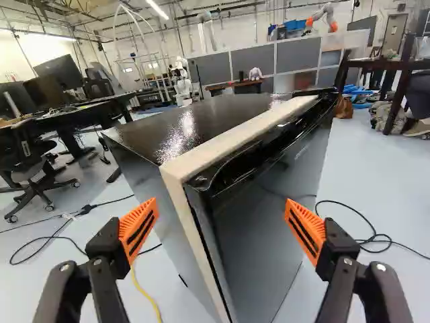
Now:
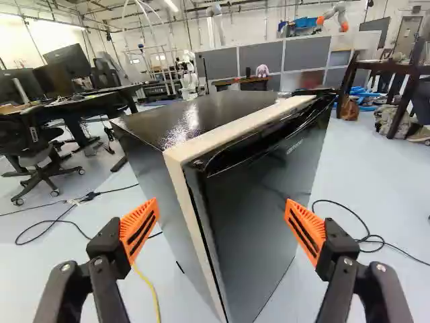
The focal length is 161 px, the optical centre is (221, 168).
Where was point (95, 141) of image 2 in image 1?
[89, 152]
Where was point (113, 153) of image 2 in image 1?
[109, 163]
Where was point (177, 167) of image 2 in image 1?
[176, 182]
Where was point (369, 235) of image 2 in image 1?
[375, 234]
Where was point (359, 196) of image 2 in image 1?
[361, 194]
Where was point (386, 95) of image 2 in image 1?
[379, 91]
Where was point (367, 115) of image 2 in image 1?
[362, 112]
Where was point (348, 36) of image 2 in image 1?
[337, 35]
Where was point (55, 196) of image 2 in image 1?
[50, 211]
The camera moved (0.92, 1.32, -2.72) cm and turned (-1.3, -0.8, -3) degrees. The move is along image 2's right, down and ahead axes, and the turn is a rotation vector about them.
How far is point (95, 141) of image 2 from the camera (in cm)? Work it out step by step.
In image 1: (89, 152)
Lens distortion: small
With the camera's turn undone = (89, 152) rotated by (1.3, 0.8, 3) degrees = (93, 142)
Parallax in x = 93 - 95 = -2 px, too small to triangulate
Depth by eye: about 286.9 cm
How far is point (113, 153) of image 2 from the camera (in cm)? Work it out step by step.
In image 1: (109, 163)
Lens distortion: small
With the camera's turn undone = (109, 163) rotated by (1.3, 0.8, 3) degrees = (113, 154)
Parallax in y = 154 - 153 = 1 px, too small to triangulate
Depth by eye: about 235.4 cm
